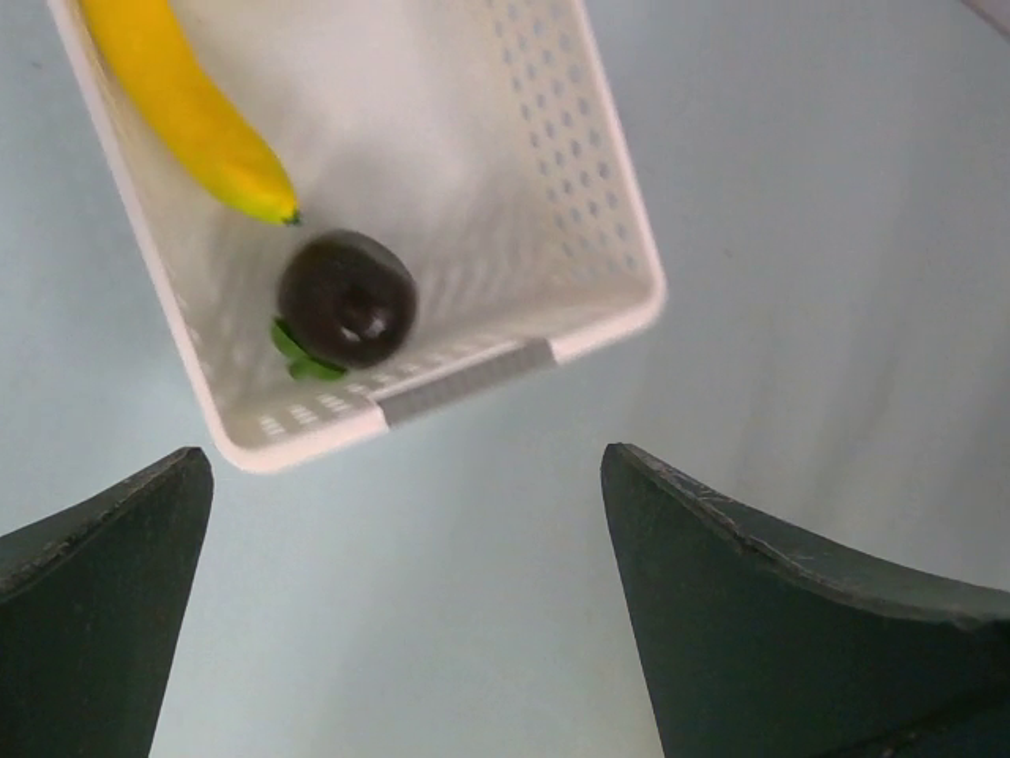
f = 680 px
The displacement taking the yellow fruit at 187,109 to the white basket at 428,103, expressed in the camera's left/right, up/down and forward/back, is 4.2 inches right, 1.2 inches up and 2.7 inches forward.
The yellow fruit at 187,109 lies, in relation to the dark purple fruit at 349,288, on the left side of it in the image.
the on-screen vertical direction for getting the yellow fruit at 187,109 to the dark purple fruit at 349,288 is down
